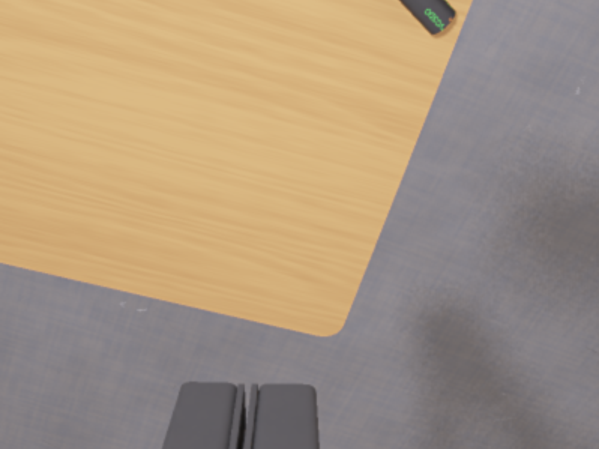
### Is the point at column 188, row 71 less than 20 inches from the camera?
yes

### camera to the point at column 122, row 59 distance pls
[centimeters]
35.8

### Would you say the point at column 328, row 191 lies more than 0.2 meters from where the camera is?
yes

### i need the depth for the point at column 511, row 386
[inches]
18.0

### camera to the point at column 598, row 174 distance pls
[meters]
0.380

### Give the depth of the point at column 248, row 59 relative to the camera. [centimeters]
35.5

